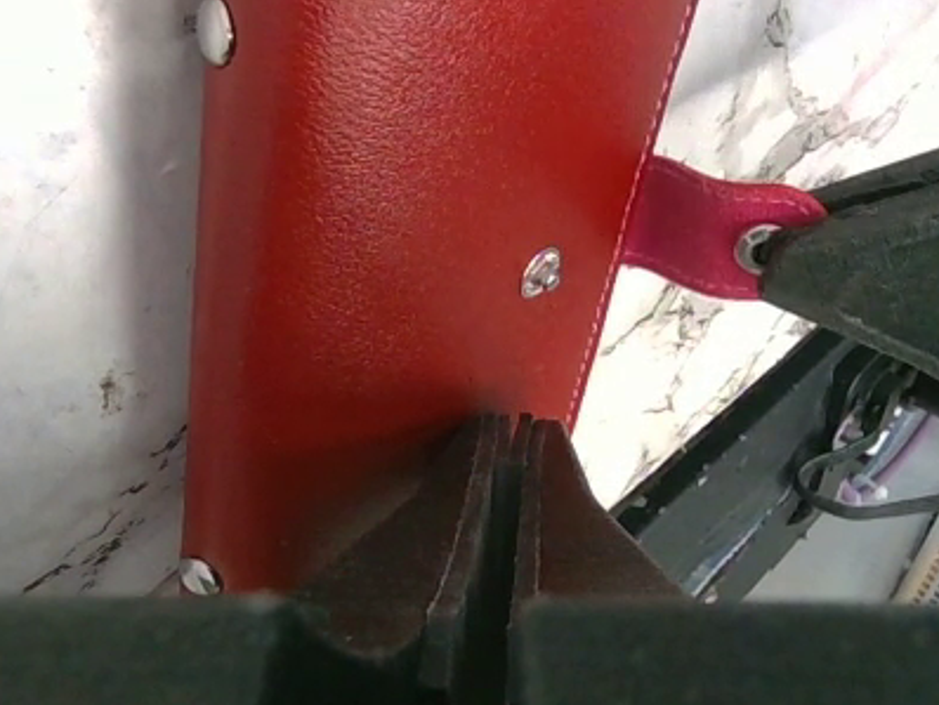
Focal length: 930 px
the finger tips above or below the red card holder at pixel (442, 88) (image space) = below
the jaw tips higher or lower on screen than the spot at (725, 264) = lower
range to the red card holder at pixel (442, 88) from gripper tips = 67 millimetres
